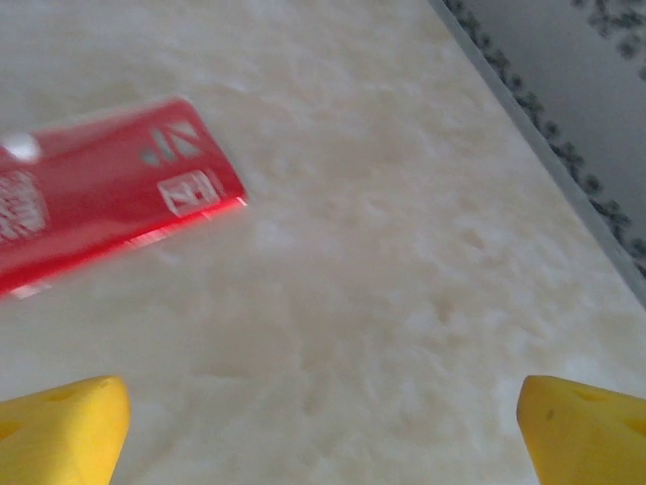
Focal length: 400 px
To center the red packet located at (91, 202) on the tool axis, the gripper moves 4.1 inches left and 0.5 inches up.
